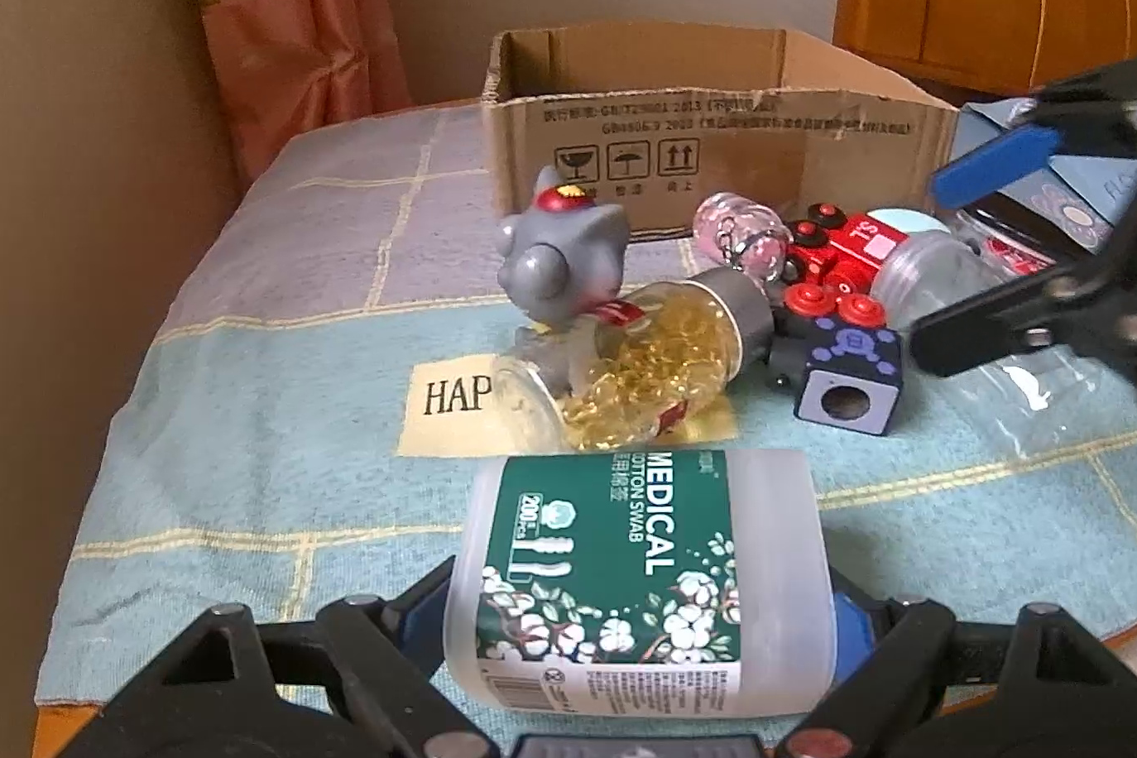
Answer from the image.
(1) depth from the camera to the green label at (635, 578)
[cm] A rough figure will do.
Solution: around 12 centimeters
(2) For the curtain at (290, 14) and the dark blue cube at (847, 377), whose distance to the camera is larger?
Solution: the curtain
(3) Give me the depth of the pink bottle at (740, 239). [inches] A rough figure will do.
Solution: around 10 inches
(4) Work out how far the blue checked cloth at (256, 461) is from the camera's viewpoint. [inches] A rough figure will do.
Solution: around 8 inches
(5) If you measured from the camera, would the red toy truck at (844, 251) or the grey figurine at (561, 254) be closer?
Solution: the grey figurine
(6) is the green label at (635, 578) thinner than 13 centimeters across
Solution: yes
